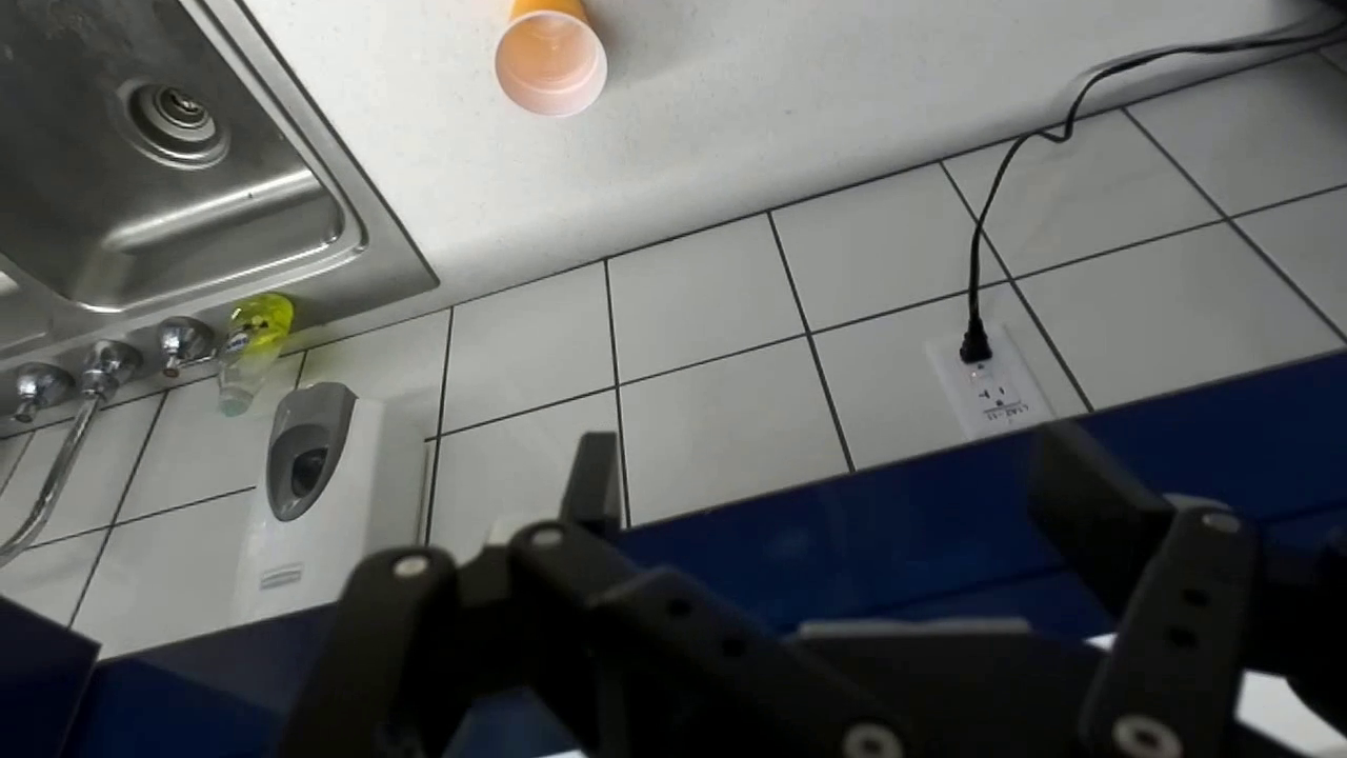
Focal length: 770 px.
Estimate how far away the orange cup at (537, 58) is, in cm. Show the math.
Physical size ≈ 8.9 cm
Opposite edges: (496, 58), (606, 58)
Size in pixels = 606 - 496 = 110 px
Depth = focal length · physical size / size in pixels = 770 · 8.9 / 110 = 62.3 cm
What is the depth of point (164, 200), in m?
0.935
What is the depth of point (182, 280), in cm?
90.8
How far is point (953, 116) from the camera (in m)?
0.838
